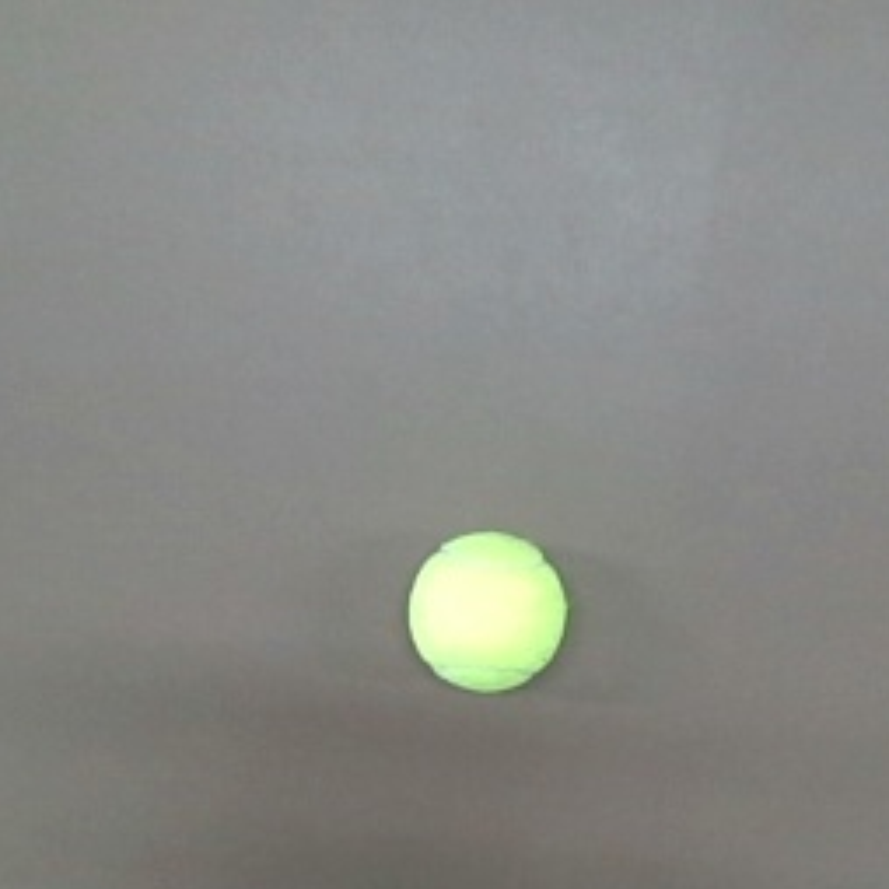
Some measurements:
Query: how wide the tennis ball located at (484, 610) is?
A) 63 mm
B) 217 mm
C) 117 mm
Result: A
